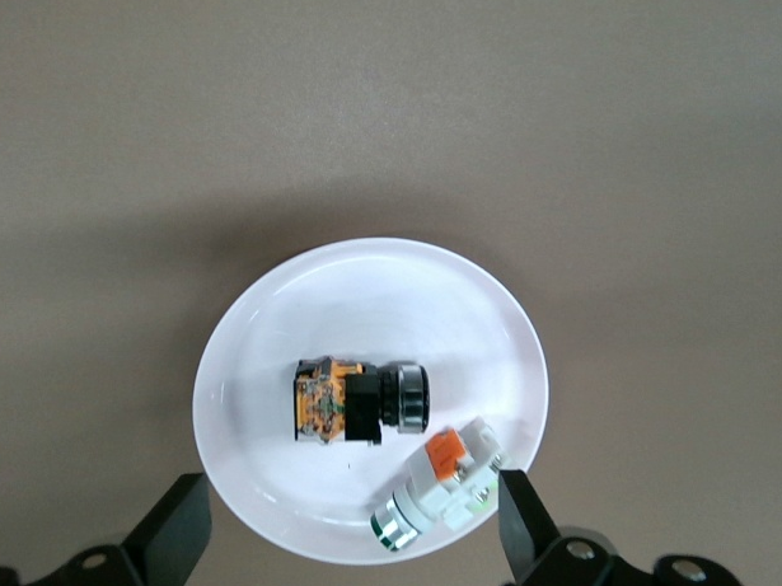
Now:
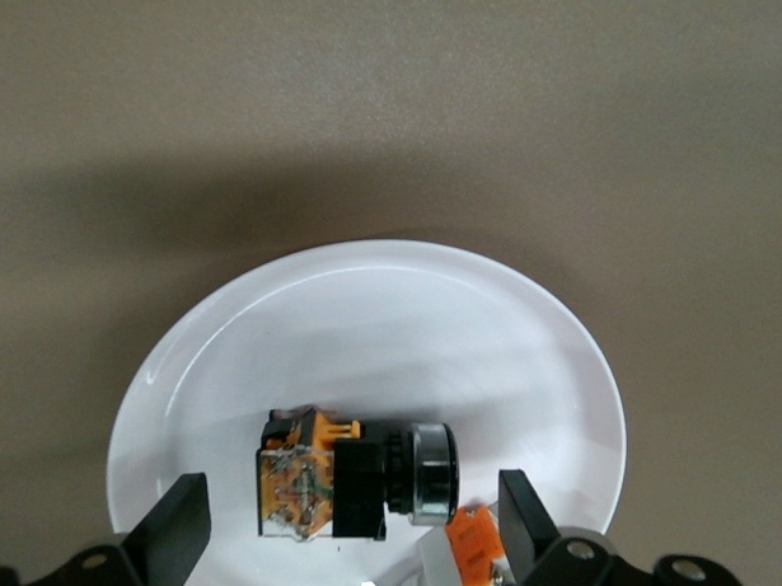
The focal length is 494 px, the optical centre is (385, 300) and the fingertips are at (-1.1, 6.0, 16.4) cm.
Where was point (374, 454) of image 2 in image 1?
[372, 382]
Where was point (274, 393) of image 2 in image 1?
[302, 346]
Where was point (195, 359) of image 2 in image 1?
[247, 326]
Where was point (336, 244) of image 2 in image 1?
[340, 242]
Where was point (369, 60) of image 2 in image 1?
[361, 123]
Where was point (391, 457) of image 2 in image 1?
[384, 387]
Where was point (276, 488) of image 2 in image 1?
[307, 406]
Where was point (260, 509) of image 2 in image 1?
[296, 421]
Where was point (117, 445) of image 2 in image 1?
[199, 382]
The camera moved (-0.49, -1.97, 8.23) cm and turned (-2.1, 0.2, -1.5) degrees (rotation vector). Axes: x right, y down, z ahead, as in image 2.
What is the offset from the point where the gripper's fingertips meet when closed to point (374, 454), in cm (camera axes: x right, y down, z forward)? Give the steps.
In image 1: (372, 382)
Lens distortion: small
With the camera's turn undone = (372, 382) rotated by (2.1, -0.2, 1.5) degrees = (368, 363)
Parallax in y = 363 − 454 = -91 px
Pixels from centre = 363 − 300 = 63 px
Depth = (focal length × move down − pixels from centre × move ahead) ÷ parallax = (494 × (-1.97) − 63 × 8.23) ÷ (-91) = (-973.18 − 518.49) ÷ (-91) = -1491.67 ÷ (-91) = 16.4 cm
Right of the camera = (x − centre x) × depth ÷ focal length = (374 − 385) × 16.4 ÷ 494 = -0.4 cm
Down from the camera = (y − centre y) × depth ÷ focal length = (454 − 300) × 16.4 ÷ 494 = 5.1 cm
Offset = (right, down, depth) − fingertips = (-0.4, 5.1, 16.4) − (-1.1, 6.0, 16.4) = (0.7, -0.9, 0.0) cm
Between the fingers? yes
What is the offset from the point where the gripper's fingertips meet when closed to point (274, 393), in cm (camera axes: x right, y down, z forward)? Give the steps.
In image 1: (302, 346)
Lens distortion: small
With the camera's turn undone = (302, 346) rotated by (2.1, -0.2, 1.5) degrees = (300, 326)
Parallax in y = 326 − 393 = -67 px
Pixels from centre = 326 − 300 = 26 px
Depth = (focal length × move down − pixels from centre × move ahead) ÷ parallax = (494 × (-1.97) − 26 × 8.23) ÷ (-67) = (-973.18 − 213.98) ÷ (-67) = -1187.16 ÷ (-67) = 17.7 cm
Right of the camera = (x − centre x) × depth ÷ focal length = (274 − 385) × 17.7 ÷ 494 = -4.0 cm
Down from the camera = (y − centre y) × depth ÷ focal length = (393 − 300) × 17.7 ÷ 494 = 3.3 cm
Offset = (right, down, depth) − fingertips = (-4.0, 3.3, 17.7) − (-1.1, 6.0, 16.4) = (-2.9, -2.7, 1.3) cm
Between the fingers? no
